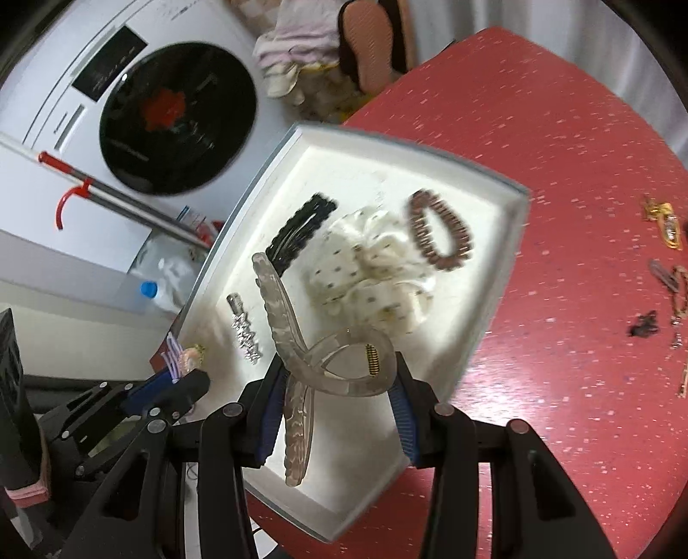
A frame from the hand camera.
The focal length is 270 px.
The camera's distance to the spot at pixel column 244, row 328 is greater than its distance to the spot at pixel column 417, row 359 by 4.4 cm.
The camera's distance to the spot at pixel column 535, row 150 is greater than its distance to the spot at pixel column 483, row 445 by 11.0 cm.
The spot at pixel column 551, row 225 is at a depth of 15.9 cm.
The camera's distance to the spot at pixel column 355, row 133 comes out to 19.1 cm.
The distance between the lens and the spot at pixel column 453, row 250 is 17.5 cm.
